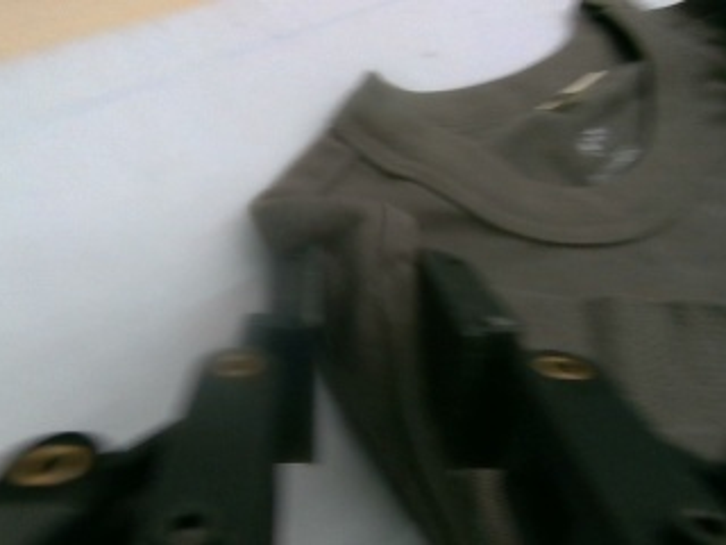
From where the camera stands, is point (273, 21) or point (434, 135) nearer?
point (434, 135)

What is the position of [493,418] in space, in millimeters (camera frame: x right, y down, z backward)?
(20, 23, -78)

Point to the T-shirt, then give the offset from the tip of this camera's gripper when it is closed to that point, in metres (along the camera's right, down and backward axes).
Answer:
(561,180), offset (0.055, -0.033, -0.026)

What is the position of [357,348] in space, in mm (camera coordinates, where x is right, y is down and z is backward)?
(-1, 14, -91)

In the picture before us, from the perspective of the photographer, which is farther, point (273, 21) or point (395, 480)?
point (273, 21)

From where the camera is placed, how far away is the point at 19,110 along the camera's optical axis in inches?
4.73

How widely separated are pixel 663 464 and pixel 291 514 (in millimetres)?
63

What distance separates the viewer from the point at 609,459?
5.6 centimetres

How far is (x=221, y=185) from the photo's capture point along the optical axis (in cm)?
12.4

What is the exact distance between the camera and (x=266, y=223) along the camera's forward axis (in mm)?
108

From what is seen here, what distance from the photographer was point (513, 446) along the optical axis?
0.071m

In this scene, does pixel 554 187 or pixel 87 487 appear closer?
pixel 87 487

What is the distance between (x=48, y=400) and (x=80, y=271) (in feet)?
0.095

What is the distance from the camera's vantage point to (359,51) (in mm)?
162

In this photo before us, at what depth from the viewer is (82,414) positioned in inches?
3.56

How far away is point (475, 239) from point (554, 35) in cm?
12.1

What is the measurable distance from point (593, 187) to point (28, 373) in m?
0.145

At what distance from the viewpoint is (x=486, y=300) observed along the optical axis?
0.083m
